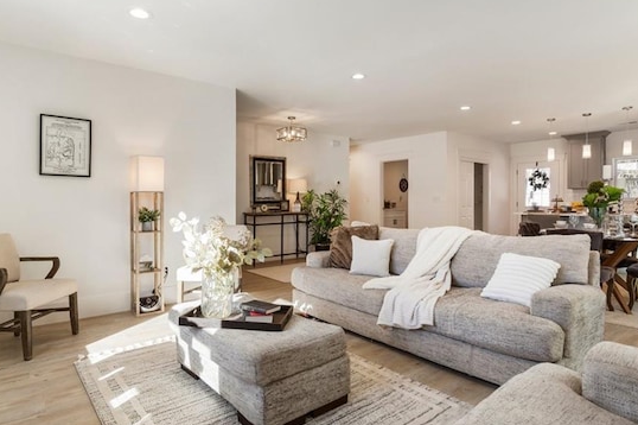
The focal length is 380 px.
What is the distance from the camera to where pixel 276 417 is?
181 centimetres

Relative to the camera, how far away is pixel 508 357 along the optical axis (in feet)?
7.32

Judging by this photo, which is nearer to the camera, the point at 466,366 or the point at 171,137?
the point at 466,366

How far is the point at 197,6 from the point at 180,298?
2627mm

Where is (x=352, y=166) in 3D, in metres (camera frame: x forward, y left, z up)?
(9.63, -0.86, 1.16)

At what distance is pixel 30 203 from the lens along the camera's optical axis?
3.49 meters

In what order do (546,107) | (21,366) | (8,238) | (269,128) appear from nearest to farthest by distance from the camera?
(21,366) → (8,238) → (546,107) → (269,128)

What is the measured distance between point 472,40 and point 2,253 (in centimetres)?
439

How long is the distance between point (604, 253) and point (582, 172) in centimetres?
442

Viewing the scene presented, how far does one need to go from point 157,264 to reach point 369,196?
237 inches

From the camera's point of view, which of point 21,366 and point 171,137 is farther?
point 171,137

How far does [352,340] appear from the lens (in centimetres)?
313

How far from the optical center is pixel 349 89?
4.83 m

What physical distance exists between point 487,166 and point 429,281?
6678 millimetres

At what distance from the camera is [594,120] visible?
6.60 metres

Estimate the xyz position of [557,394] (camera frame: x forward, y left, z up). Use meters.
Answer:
(1.33, -0.84, -0.64)

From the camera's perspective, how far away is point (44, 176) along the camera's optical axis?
3.56 metres

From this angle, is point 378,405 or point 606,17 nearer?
point 378,405

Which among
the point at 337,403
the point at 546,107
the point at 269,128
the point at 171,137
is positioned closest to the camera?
the point at 337,403

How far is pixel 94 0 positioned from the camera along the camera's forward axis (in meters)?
2.67

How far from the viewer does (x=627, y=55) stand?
3712 millimetres

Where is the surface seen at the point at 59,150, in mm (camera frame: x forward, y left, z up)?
(3609, 2489, 597)

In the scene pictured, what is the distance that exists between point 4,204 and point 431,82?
4581 millimetres
